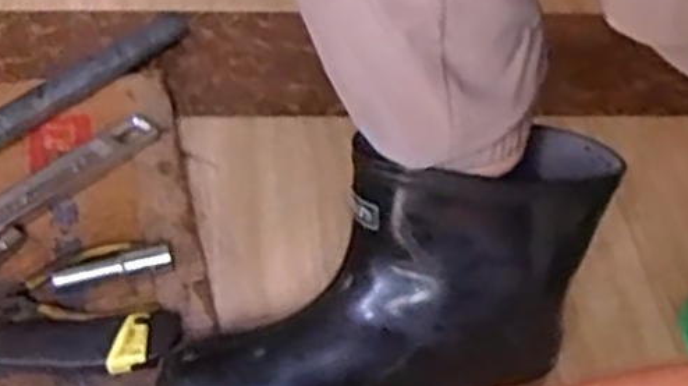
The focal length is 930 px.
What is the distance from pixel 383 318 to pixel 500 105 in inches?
5.66

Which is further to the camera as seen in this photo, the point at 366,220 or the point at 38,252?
the point at 38,252

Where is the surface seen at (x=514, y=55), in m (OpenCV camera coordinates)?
(0.082, -0.066, 0.449)

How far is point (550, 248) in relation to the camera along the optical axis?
0.520 metres

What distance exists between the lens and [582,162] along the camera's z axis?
1.799 feet

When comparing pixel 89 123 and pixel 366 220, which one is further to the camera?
pixel 89 123

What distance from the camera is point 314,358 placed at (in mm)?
515

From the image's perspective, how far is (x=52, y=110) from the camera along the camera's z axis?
71.9 centimetres

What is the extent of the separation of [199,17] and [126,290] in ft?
1.120

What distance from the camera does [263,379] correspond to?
504mm

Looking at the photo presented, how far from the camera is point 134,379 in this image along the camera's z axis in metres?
0.573

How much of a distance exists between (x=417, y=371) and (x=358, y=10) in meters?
0.217

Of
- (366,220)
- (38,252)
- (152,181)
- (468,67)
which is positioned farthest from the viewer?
(152,181)

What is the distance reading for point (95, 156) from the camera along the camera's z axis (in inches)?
27.34

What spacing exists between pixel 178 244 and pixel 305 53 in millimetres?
272

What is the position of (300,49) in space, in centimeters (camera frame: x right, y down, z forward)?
(-4.0, -13.0, 84.6)

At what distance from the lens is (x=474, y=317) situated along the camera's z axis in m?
0.528

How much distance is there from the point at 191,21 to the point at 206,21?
14 mm

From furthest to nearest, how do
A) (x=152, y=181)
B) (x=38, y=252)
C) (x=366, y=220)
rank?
(x=152, y=181), (x=38, y=252), (x=366, y=220)

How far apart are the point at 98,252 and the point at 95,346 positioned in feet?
0.269

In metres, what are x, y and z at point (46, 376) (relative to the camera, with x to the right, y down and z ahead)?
(-0.182, 0.113, 0.562)

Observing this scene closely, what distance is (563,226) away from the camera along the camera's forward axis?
0.514 metres

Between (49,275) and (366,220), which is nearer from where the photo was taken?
(366,220)
